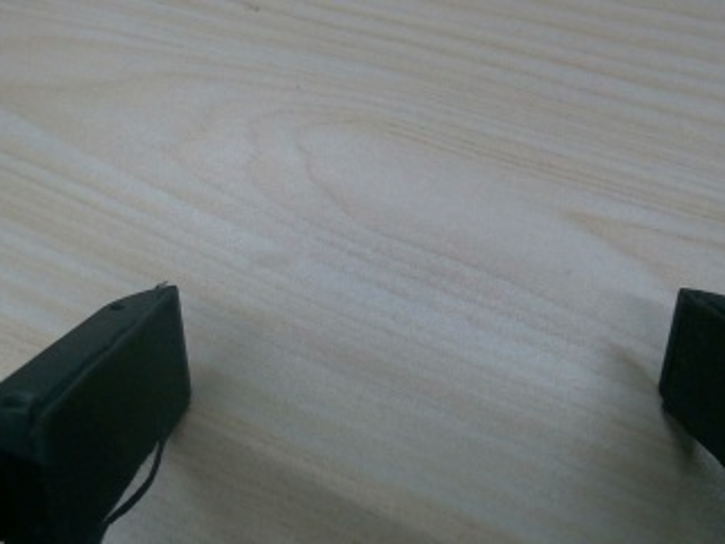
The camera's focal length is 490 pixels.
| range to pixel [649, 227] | 11.1 cm. |
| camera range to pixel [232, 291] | 10.7 cm. |
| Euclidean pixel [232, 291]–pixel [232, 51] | 7.7 cm. |
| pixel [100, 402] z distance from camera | 6.3 cm. |
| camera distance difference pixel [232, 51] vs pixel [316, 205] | 2.6 cm. |
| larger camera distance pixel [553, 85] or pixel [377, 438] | Pixel [553, 85]. |
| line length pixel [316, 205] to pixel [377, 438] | 5.5 cm. |
